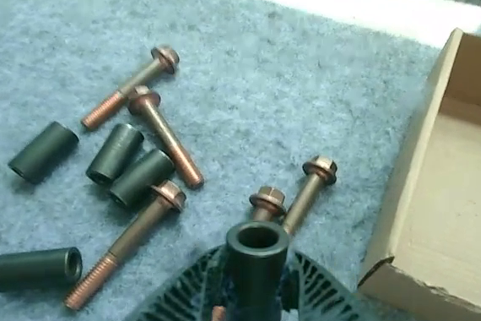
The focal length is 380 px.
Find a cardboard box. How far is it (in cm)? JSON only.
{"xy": [451, 258], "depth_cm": 19.8}
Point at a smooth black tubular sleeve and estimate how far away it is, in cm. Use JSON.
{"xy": [56, 143], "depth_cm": 21.1}
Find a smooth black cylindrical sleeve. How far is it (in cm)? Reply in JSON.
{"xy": [121, 146], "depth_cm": 21.1}
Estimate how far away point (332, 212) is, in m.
0.211
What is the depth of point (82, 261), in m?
0.191
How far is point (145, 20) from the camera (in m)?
0.286
